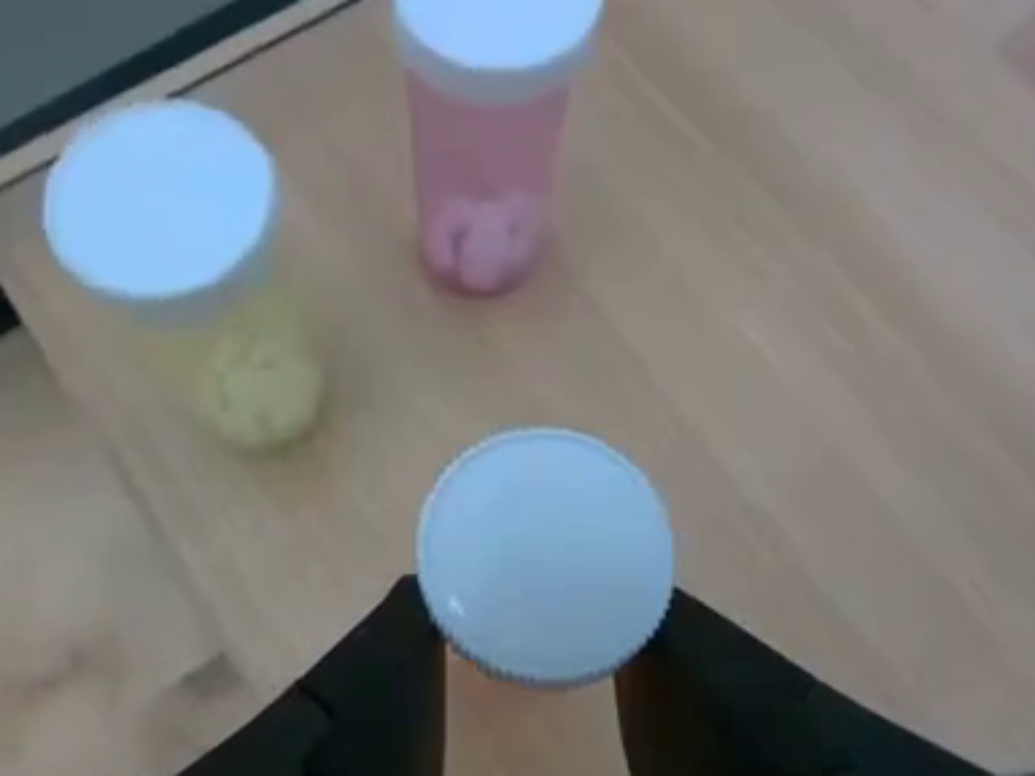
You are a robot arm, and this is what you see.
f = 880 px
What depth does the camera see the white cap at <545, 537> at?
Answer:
86 mm
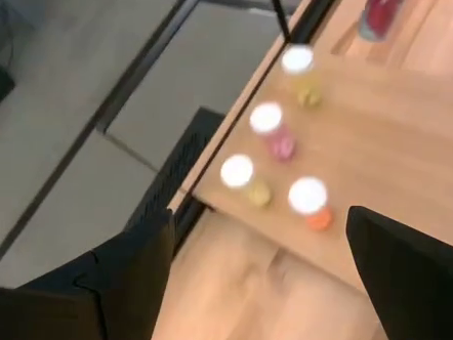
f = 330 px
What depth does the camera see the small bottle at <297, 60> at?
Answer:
277 mm
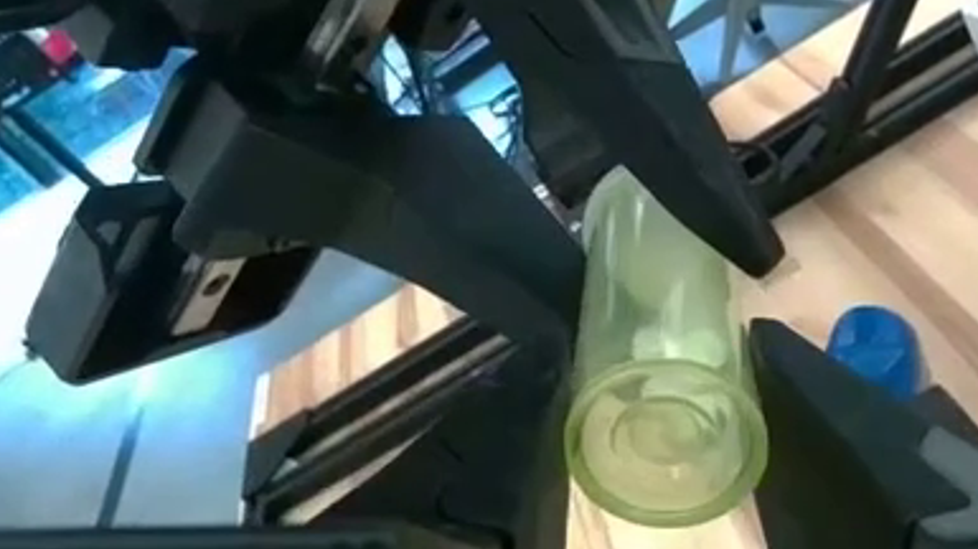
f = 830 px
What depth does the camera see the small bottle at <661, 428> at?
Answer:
91 mm
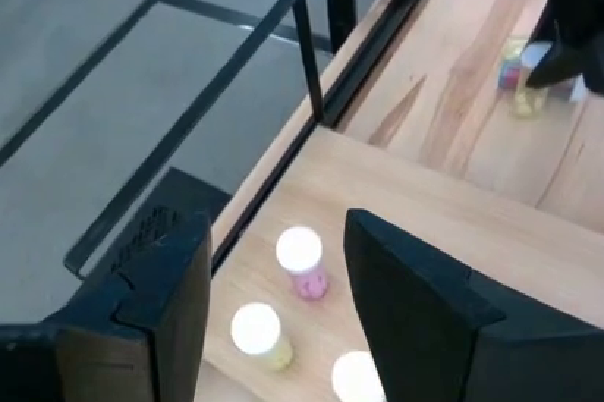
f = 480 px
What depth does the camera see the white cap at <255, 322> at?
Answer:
252 mm
